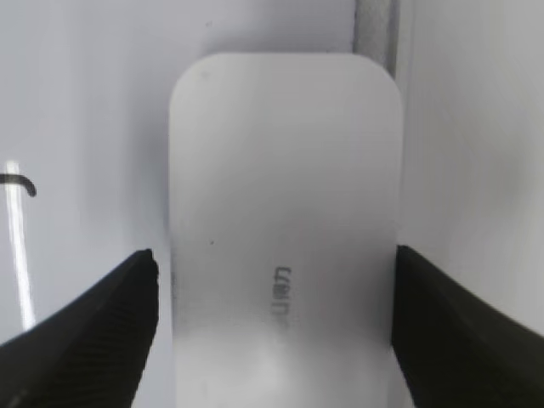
> Give the range difference of the surface at [444, 95] relative to the surface at [462, 296]. [m]
0.051 metres
> the depth at the surface at [426, 70]? [m]
0.141 metres
> What distance is the surface at [501, 87] from the camera at? [m]
0.141 metres
> How far back from the lens is the surface at [111, 385]? [m]
0.087 metres
> Compute the depth of the surface at [29, 257] in camera coordinates. [m]
0.150 metres
